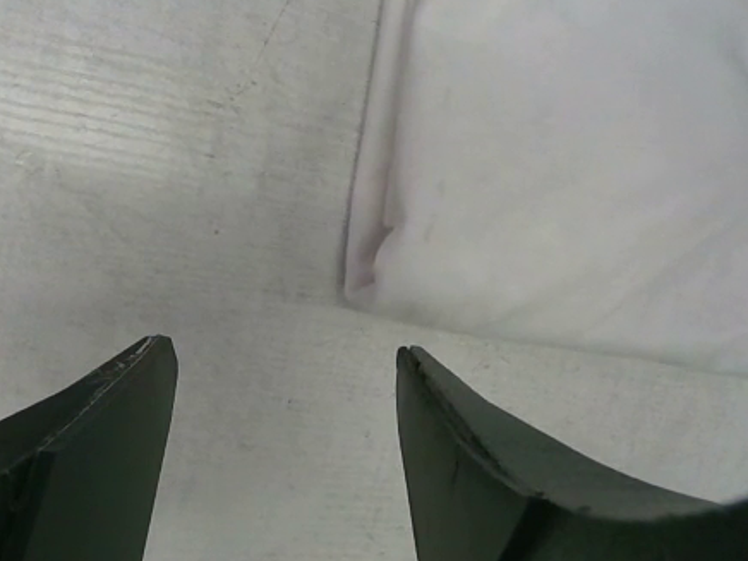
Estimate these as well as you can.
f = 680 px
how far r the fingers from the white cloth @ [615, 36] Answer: approx 225 mm
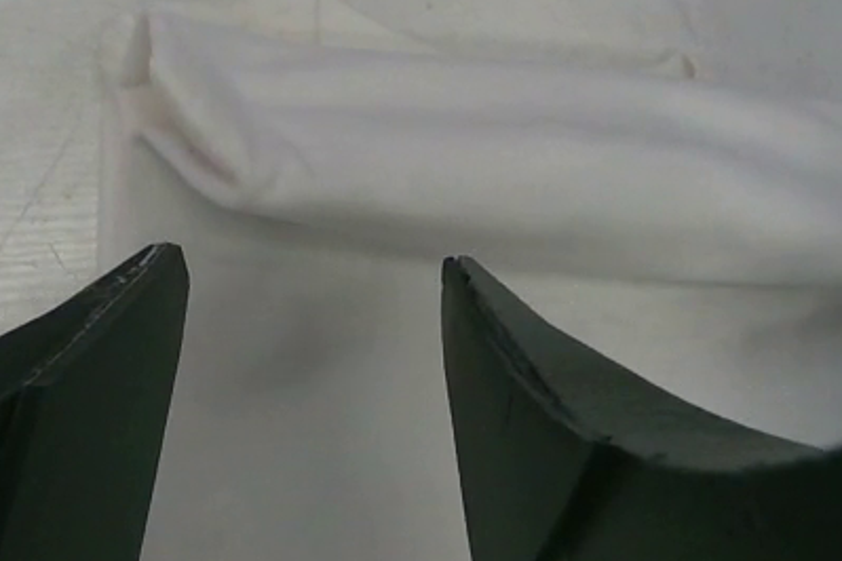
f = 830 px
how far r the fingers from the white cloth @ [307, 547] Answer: approx 147 mm
